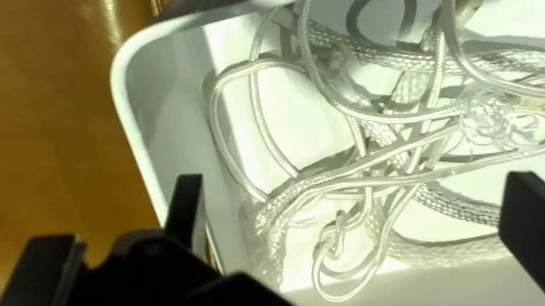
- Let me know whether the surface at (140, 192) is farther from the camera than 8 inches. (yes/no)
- Yes.
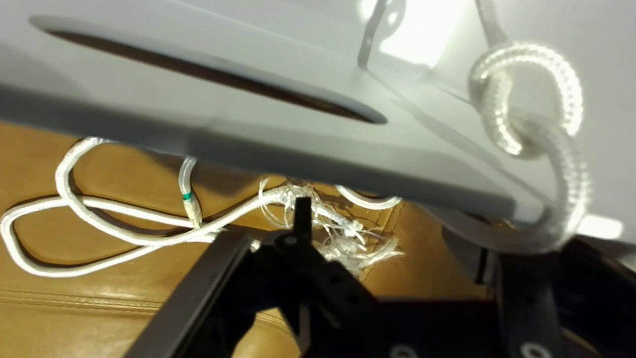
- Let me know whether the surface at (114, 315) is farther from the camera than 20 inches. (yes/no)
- No.
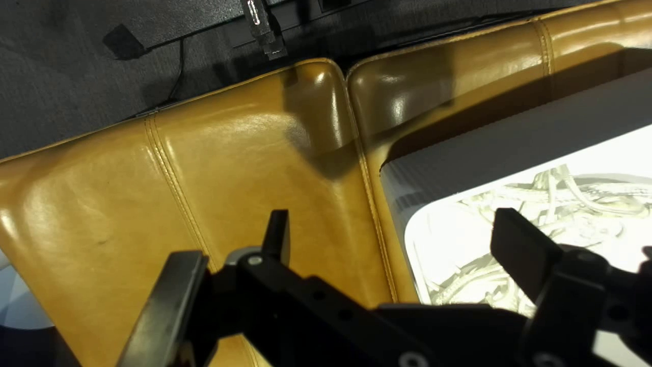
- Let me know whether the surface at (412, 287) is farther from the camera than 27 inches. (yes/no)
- No.
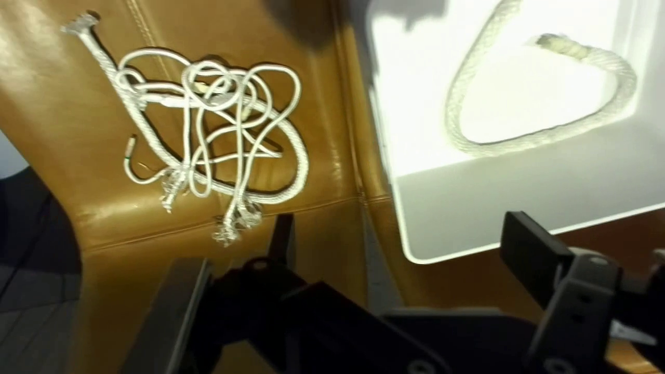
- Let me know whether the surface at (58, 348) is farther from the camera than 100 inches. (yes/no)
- No.
